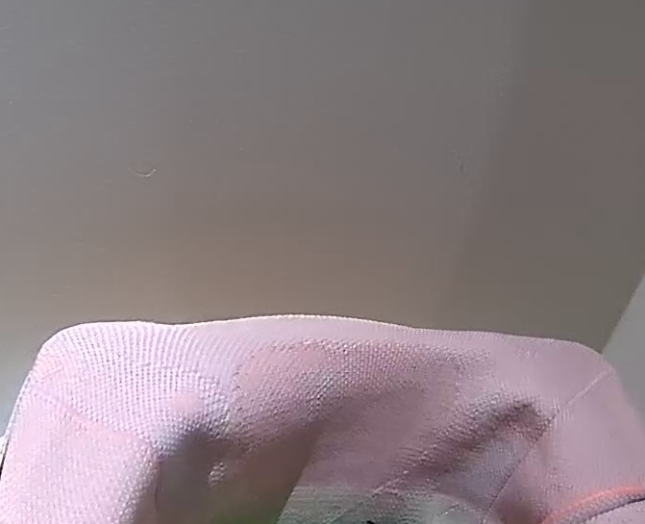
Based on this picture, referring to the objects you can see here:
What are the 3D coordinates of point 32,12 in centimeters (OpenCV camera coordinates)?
(-13.8, -14.2, 27.0)

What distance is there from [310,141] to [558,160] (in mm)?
185

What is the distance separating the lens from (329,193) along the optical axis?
1.225ft

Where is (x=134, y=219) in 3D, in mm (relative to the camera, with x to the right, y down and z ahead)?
(-112, -28, 349)

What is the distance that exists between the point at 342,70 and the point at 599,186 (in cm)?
22.3

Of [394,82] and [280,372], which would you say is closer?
[280,372]

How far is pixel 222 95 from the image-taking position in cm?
32.9

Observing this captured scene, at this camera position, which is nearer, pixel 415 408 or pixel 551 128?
pixel 415 408

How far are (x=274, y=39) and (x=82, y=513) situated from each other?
0.26 meters

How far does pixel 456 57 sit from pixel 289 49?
0.334 feet

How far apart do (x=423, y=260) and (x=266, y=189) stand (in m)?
0.13

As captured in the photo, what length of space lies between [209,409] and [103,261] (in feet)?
0.58

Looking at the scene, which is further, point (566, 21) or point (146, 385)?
point (566, 21)

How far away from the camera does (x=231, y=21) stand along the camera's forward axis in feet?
1.01

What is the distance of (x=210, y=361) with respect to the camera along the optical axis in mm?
228

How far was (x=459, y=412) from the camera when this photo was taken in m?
0.27

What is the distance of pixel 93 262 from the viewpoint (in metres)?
0.35

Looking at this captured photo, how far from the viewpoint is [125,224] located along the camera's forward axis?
34.9cm

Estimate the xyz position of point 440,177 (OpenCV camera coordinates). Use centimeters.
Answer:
(8.0, -5.8, 38.8)

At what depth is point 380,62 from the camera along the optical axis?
0.34 m

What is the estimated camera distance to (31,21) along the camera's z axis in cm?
27.2
